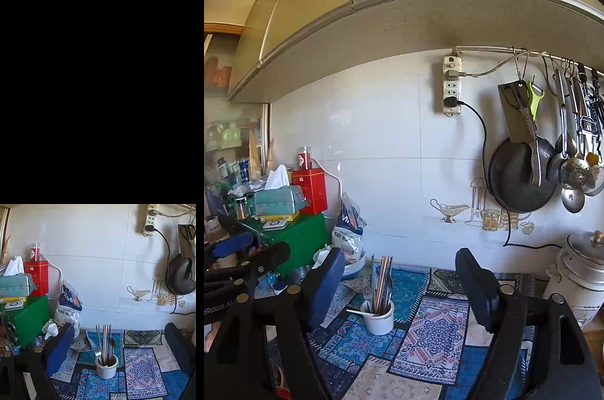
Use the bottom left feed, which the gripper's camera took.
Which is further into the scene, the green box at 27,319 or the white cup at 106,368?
My answer is the green box.

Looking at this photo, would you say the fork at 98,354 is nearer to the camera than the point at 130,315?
yep

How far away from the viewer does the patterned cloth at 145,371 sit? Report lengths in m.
Depth: 0.481 meters.

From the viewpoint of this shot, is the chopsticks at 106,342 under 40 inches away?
yep

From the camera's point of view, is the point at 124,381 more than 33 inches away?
nope

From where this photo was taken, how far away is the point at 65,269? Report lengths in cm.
Somewhere near 64.9 centimeters.

